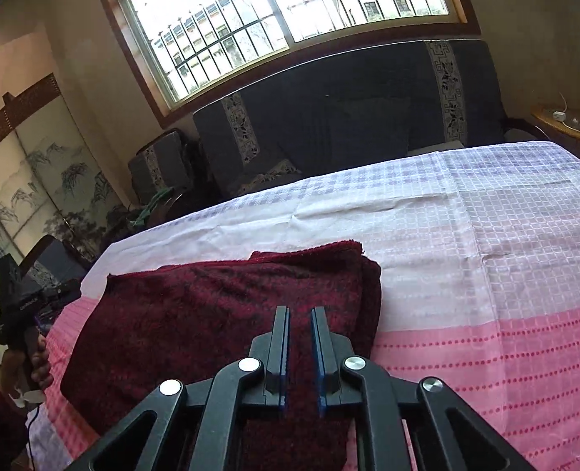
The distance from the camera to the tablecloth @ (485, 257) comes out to 20.0 centimetres.
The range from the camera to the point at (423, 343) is 17.1 centimetres.
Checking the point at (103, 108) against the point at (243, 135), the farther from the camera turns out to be the point at (103, 108).
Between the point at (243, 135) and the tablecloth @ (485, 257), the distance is 123.5 centimetres.
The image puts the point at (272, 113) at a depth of 112.1 centimetres.
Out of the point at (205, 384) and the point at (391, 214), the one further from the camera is the point at (391, 214).
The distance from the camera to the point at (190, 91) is 151.0 centimetres.
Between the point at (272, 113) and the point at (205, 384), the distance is 122.8 centimetres.
